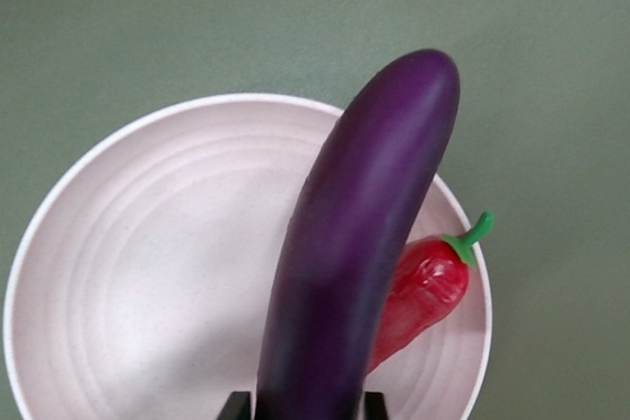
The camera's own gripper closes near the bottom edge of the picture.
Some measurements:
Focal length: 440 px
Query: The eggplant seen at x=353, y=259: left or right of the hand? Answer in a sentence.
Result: To line up with the eggplant seen at x=353, y=259, the gripper must shift right.
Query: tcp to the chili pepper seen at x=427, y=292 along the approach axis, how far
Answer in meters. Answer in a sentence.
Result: Measured along the approach axis, the fingertips are short of the chili pepper seen at x=427, y=292 by 0.019 m.
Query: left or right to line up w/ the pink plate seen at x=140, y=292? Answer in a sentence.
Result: Measured against the claw, the pink plate seen at x=140, y=292 lies left.
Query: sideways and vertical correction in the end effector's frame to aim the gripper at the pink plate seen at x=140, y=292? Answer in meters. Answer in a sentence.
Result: Aligning the claw with the pink plate seen at x=140, y=292 in the gripper frame takes 0.072 m left and 0.042 m up.
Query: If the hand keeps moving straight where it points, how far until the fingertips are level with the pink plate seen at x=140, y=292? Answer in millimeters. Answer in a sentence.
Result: The axial distance from the jaws to the pink plate seen at x=140, y=292 is 25 mm.
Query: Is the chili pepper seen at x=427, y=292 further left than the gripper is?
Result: No.
